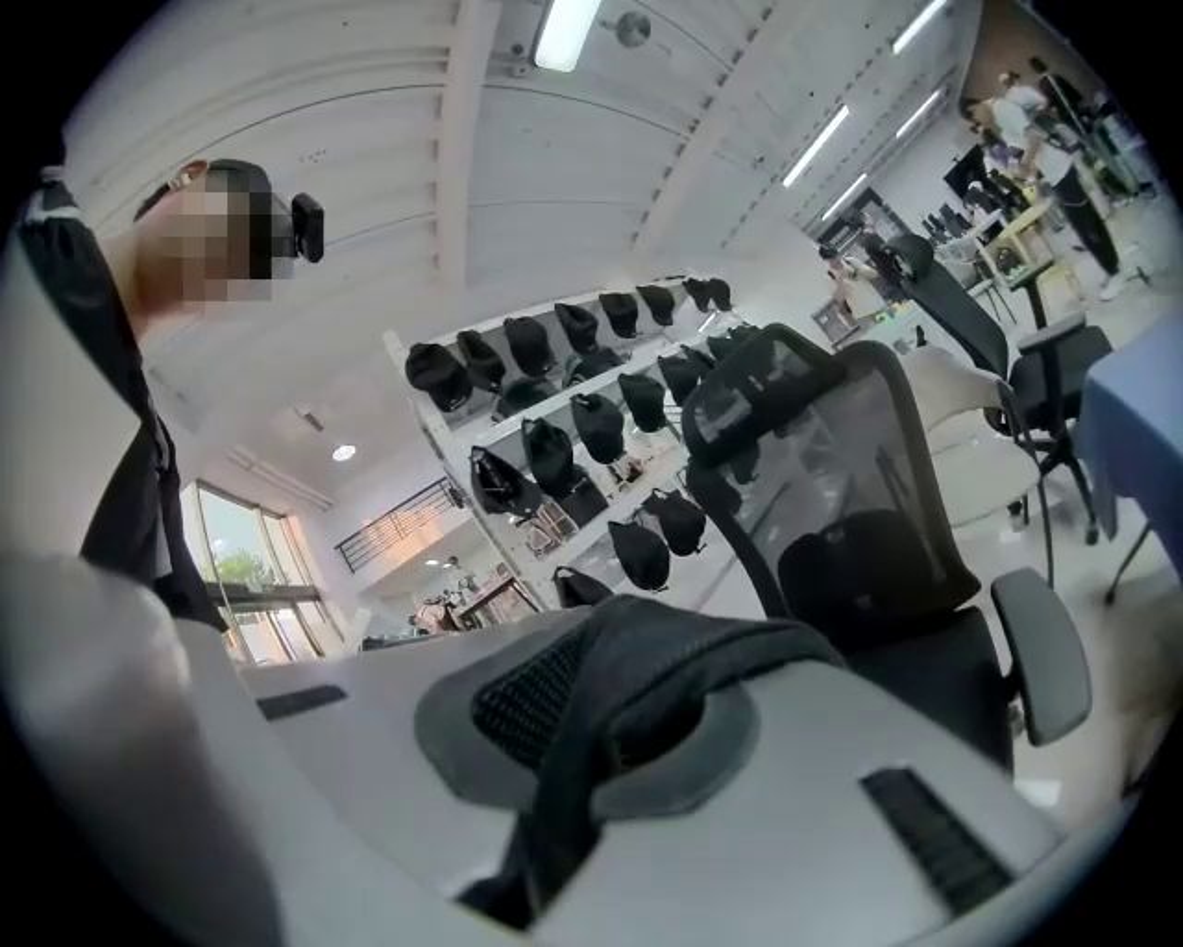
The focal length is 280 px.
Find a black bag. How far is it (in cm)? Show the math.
Pixel: (500, 485)
Opposite edges: (472, 468), (533, 515)
Size in the image = sqrt((533 - 472)^2 + (515 - 468)^2) = 77 px
Physical size: about 21.3 cm
Distance = focal length * physical size / size in the image = 280 * 21.3 / 77 = 77.5 cm
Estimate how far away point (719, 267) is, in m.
3.722
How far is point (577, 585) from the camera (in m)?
0.698
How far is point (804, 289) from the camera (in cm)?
360.7
